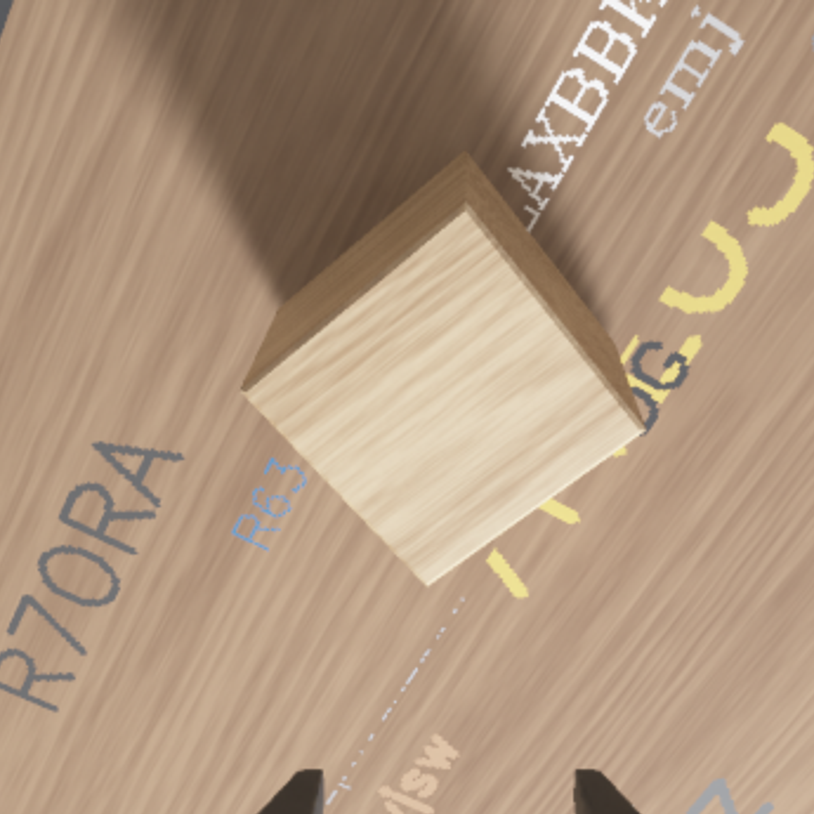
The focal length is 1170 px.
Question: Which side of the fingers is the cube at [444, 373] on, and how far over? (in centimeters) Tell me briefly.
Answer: About 0.1 centimeters to the left.

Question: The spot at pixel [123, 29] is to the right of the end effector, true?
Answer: no

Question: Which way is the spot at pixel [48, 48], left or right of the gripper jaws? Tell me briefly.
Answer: Left, as far as I can tell.

